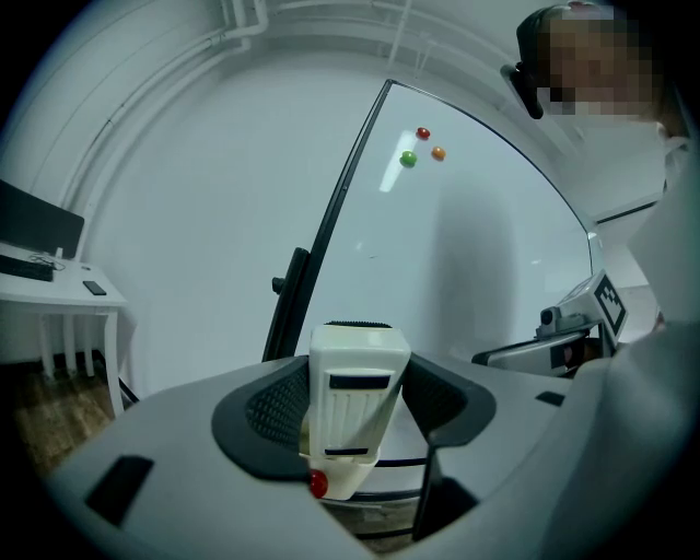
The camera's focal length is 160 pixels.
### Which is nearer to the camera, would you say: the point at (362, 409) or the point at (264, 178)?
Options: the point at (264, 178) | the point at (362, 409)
the point at (362, 409)

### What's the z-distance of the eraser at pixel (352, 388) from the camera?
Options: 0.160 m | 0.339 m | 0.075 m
0.075 m

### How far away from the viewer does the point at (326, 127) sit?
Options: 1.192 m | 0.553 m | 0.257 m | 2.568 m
0.257 m

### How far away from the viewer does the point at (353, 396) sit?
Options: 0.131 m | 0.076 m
0.076 m

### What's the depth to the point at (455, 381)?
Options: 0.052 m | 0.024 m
0.052 m

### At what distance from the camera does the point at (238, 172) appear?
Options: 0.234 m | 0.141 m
0.234 m

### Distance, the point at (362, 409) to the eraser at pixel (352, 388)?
0.019 m

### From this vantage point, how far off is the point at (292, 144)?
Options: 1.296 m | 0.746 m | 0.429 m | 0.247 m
0.247 m

